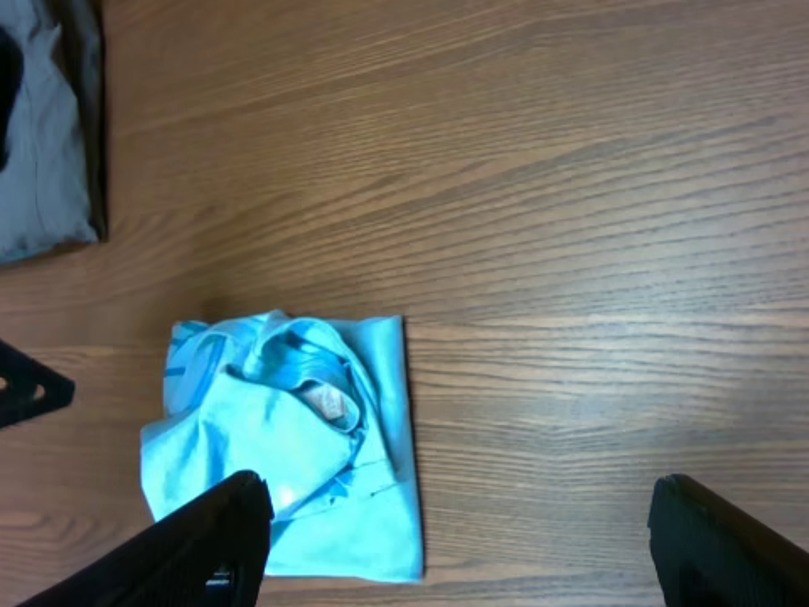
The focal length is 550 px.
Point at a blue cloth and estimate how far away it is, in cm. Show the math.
Pixel: (285, 386)
Edges: (142, 446), (412, 446)
Size in the image = 412 - 142 = 270 px
Actual size ~ 20.1 cm
Distance = focal length * actual size / size in the image = 550 * 20.1 / 270 = 40.9 cm
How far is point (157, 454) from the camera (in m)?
0.398
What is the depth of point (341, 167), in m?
0.450
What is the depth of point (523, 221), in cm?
39.0
